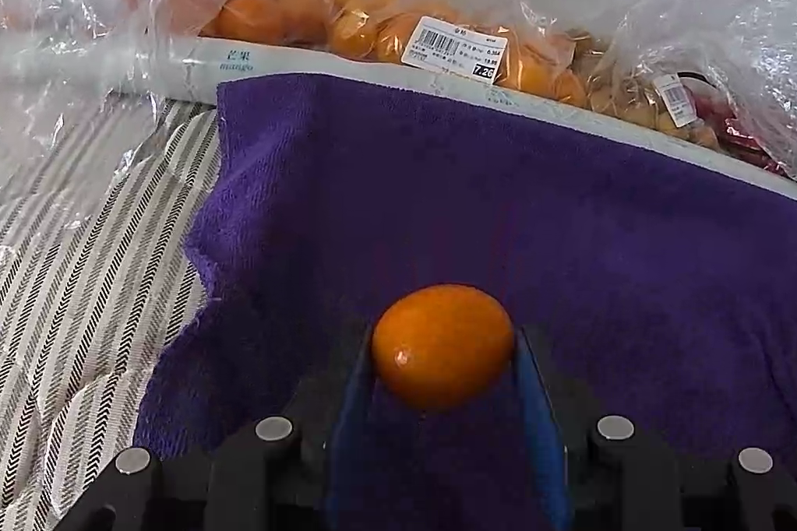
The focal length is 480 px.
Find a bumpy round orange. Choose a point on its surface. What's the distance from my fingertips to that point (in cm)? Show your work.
Where the fingertips would meet: at (442, 339), depth: about 13.1 cm
Bumpy round orange: at (443, 341), depth: about 10.3 cm
Ahead = object depth - fingertip depth = 10.3 - 13.1 = -2.8 cm
Right of the fingertips: about 0.0 cm
Down from the fingertips: about -0.7 cm
Straight-line distance = sqrt(ahead^2 + right^2 + down^2) = sqrt((-2.8)^2 + 0.0^2 + (-0.7)^2) = 2.9 cm
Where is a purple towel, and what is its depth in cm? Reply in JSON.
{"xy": [677, 285], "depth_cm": 20.8}
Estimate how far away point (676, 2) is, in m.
0.298
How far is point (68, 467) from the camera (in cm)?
9.6
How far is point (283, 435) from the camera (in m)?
0.071
